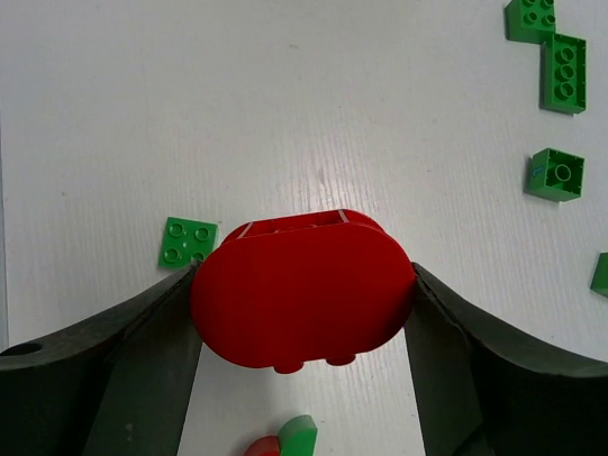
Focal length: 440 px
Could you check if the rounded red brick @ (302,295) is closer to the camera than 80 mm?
no
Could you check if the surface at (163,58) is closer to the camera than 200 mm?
no
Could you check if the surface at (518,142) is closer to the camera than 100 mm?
no
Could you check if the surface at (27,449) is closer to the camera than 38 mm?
no
